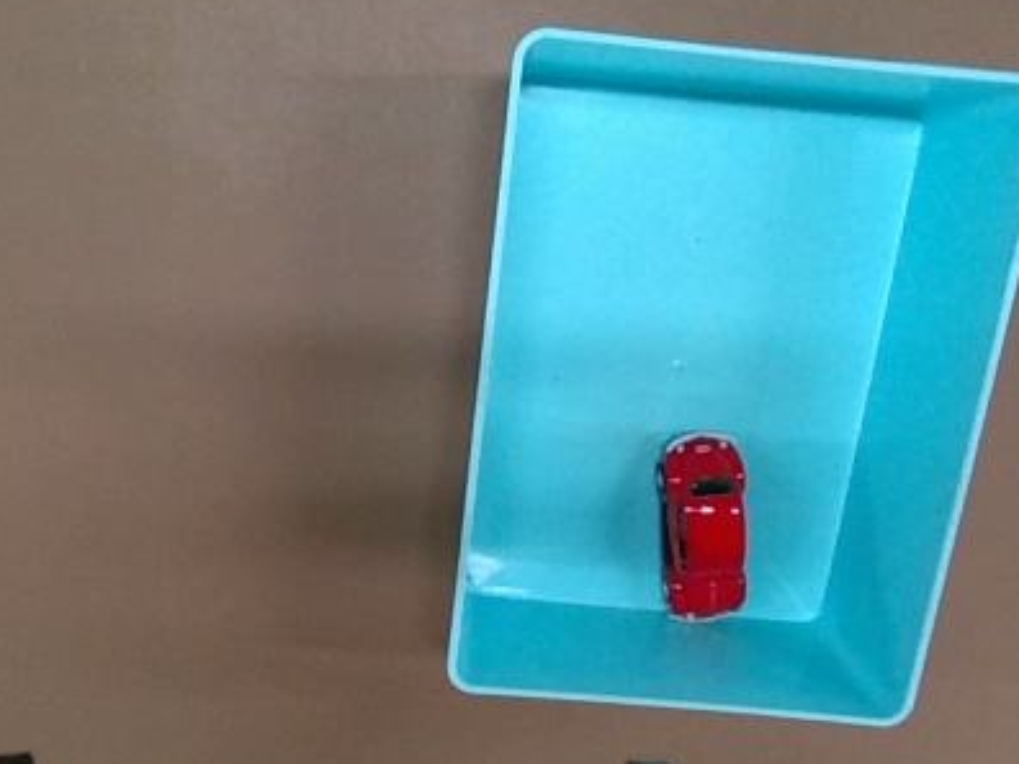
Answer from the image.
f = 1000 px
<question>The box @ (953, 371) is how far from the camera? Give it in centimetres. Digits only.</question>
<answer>49.3</answer>
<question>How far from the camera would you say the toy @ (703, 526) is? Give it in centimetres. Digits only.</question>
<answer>55.0</answer>
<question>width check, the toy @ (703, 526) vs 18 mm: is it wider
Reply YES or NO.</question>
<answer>YES.</answer>
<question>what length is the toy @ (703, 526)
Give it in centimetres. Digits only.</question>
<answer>10.6</answer>
